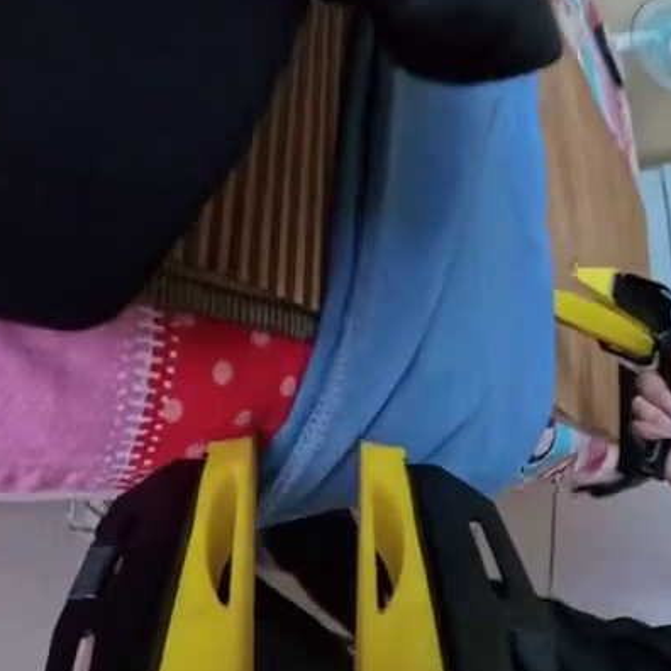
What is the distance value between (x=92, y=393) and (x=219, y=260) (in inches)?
2.93

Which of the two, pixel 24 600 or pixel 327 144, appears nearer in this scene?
pixel 327 144

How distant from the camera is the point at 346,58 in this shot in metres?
0.27

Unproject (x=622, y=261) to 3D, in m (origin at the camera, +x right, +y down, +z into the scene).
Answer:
(0.560, -0.171, 0.857)

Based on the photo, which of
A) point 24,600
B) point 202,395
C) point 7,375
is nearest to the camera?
point 7,375

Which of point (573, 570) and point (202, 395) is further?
point (573, 570)

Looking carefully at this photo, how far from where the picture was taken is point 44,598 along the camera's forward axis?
2.437 feet

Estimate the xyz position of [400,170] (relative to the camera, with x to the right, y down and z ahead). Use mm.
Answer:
(35, -91, 256)

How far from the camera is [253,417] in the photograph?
0.671ft

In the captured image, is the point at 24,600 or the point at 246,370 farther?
the point at 24,600

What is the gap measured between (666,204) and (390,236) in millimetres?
2473

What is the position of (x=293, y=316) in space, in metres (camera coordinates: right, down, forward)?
(-0.019, -0.009, 0.218)

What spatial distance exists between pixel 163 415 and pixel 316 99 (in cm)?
18.3

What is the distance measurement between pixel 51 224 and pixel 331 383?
0.502 feet

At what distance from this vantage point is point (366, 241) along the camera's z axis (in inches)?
9.40

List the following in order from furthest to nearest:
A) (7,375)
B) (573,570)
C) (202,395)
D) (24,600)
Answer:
(573,570) > (24,600) > (202,395) > (7,375)

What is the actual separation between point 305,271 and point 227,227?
0.04 meters

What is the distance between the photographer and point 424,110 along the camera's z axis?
0.902ft

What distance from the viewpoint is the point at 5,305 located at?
0.298 feet

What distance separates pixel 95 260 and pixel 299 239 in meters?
0.14

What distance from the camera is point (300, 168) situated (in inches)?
9.25

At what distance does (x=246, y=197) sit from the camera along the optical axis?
0.21m

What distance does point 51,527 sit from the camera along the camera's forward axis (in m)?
0.79
